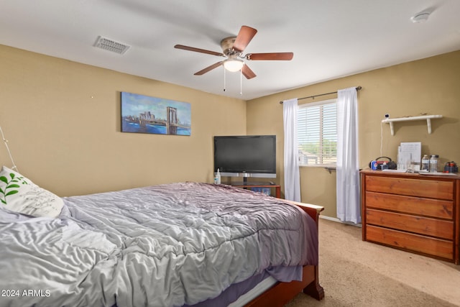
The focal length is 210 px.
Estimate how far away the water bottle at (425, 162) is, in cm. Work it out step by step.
Opposite edges: (426, 154), (424, 171)
Real size ≈ 21.5 cm
Apparent size = √((426 − 424)² + (171 − 154)²) = 17 px
Depth = focal length × real size ÷ apparent size = 210 × 21.5 ÷ 17 = 265.6 cm
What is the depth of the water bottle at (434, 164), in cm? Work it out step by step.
Opposite edges: (434, 154), (433, 172)
Real size ≈ 22.4 cm
Apparent size = √((434 − 433)² + (172 − 154)²) = 18 px
Depth = focal length × real size ÷ apparent size = 210 × 22.4 ÷ 18 = 261.3 cm
